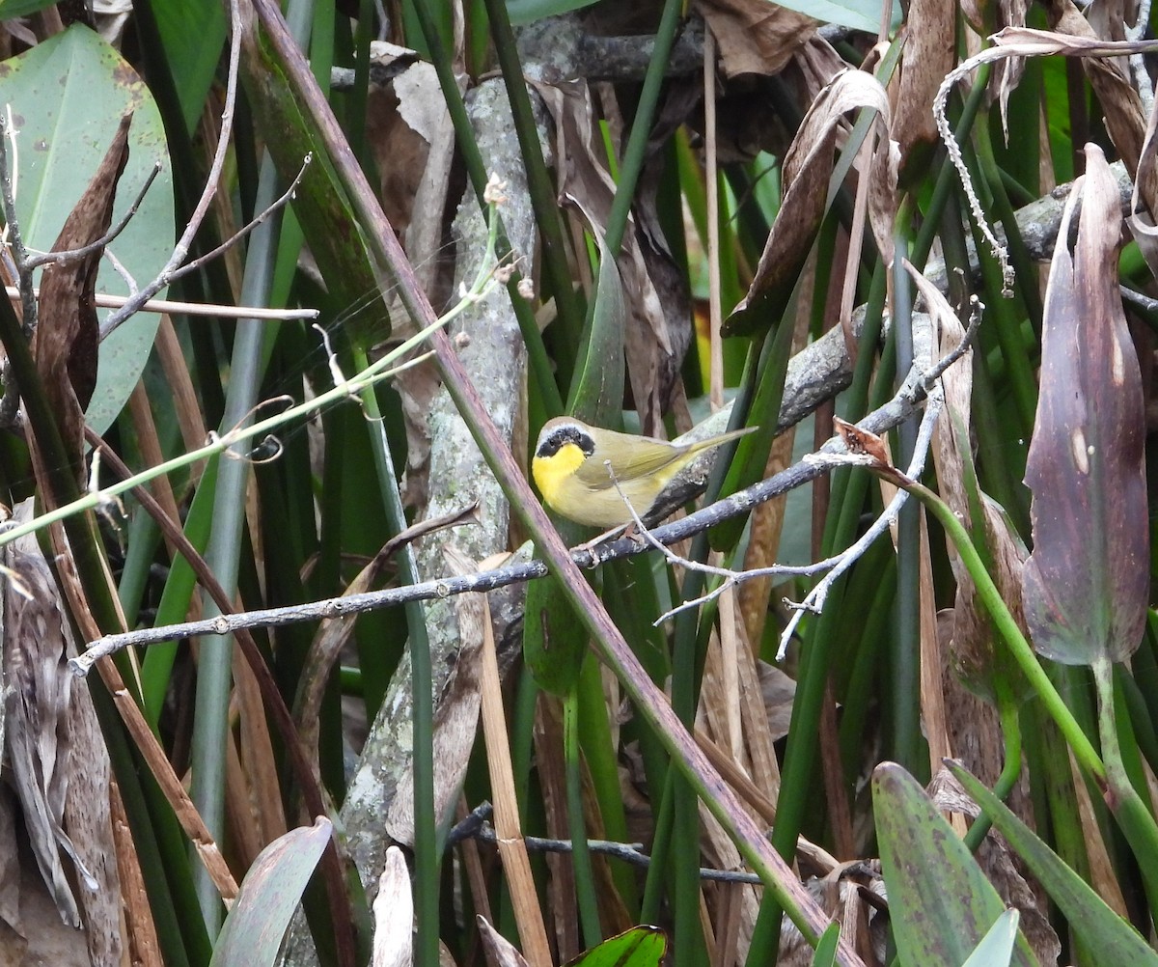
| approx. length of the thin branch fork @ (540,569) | 41 centimetres |
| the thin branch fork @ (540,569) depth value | 82 centimetres |
